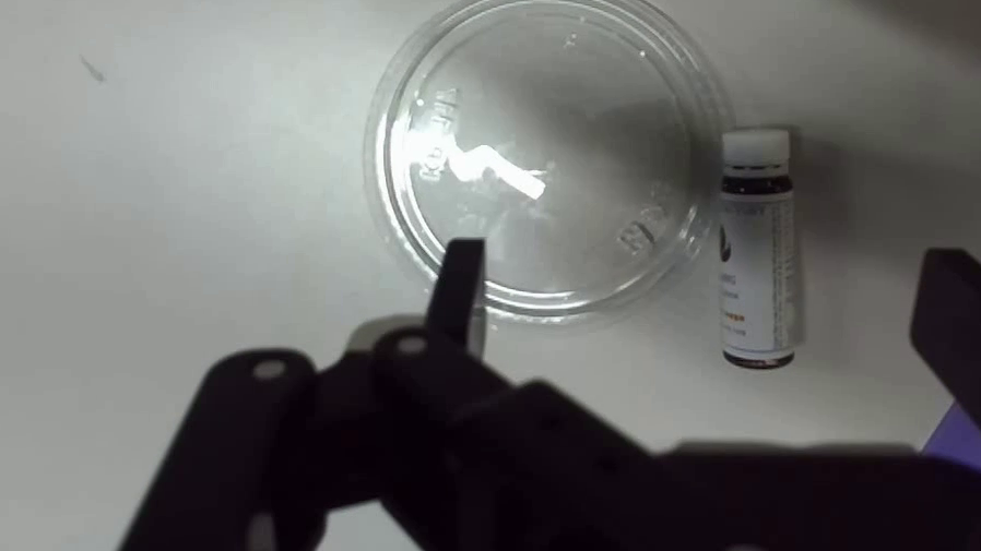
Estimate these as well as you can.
1. How wide is the bottle at (756, 186) from the gripper's point of view?
A. 2.5 centimetres
B. 1.2 centimetres
A
